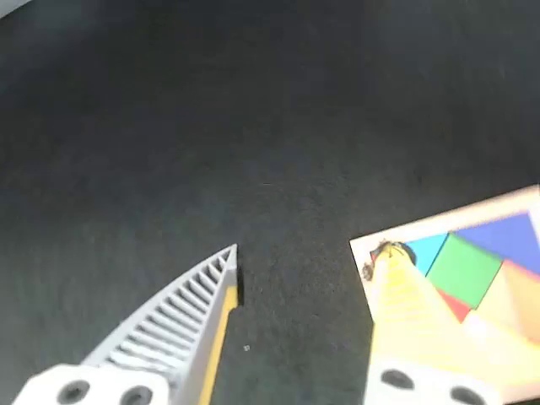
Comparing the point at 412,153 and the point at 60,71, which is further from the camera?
the point at 60,71

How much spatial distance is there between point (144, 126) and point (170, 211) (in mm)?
68

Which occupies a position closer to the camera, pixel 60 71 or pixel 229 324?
pixel 229 324

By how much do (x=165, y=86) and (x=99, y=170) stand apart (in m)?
0.081

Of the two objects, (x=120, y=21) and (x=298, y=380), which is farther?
(x=120, y=21)

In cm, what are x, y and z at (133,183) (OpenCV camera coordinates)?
(-9.6, -1.1, 28.9)

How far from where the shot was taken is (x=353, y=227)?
258 millimetres

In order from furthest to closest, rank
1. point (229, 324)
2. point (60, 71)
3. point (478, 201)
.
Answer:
point (60, 71) → point (229, 324) → point (478, 201)

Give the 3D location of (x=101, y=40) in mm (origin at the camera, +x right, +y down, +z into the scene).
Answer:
(-122, -121, 296)

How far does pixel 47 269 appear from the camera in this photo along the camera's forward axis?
299mm

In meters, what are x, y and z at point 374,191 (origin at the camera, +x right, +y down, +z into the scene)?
(0.076, -0.005, 0.256)

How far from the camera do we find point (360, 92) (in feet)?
0.851

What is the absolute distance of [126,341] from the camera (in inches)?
3.36

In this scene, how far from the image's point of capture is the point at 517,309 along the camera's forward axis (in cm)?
23.5

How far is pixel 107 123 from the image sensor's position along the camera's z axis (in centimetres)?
29.5

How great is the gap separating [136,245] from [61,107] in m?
0.124

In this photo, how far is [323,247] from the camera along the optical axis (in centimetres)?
26.1

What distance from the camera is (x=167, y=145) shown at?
11.24 inches

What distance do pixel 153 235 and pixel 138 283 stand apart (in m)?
0.037

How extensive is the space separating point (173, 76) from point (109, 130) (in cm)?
6.5

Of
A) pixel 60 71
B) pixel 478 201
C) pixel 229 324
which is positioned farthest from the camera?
pixel 60 71

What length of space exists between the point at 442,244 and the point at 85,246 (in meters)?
0.253

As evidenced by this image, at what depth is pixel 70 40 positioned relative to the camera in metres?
0.301
